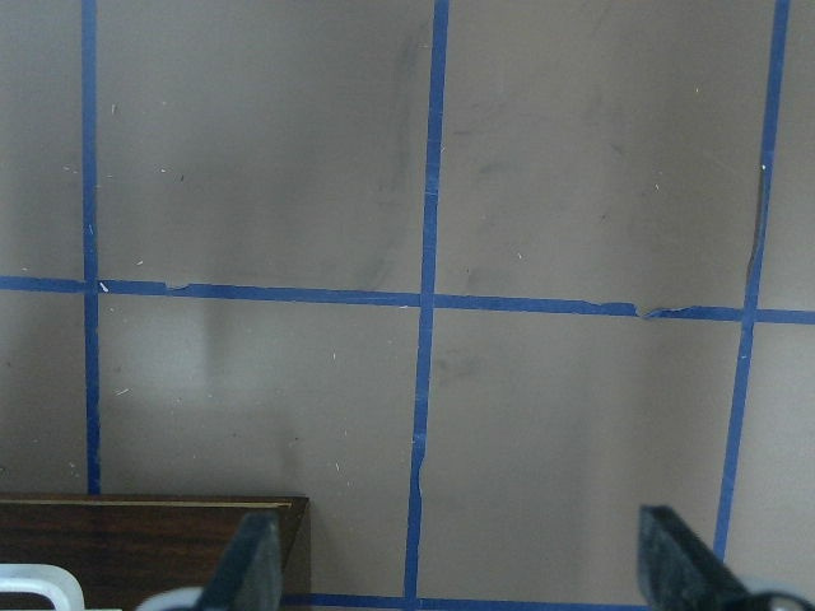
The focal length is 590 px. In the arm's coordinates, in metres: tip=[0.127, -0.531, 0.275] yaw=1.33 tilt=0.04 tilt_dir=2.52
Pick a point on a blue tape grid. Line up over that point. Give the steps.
Blue tape grid: pixel (432, 302)
Spot straight below the gripper: (424, 361)
Error right in the picture ≈ 0.007 m
Error up in the picture ≈ 0.044 m
Picture right, in the arm's axes = (cos(yaw), sin(yaw)) = (cos(1.33), sin(1.33)) = (0.238, 0.971)
Picture up, in the arm's axes = (-sin(yaw), cos(yaw)) = (-0.971, 0.238)
Move = error right × picture right + error up × picture up = 0.007 × (0.238, 0.971) + 0.044 × (-0.971, 0.238) = (-0.041, 0.017) m
Target = tip + move = (0.127, -0.531) + (-0.041, 0.017) = (0.086, -0.514) m
Distance to move = √((-0.041)² + 0.017²) = 0.044 m
Lined up to begin with (within 0.02 m)? 0.044 ≥ 0.02, so no
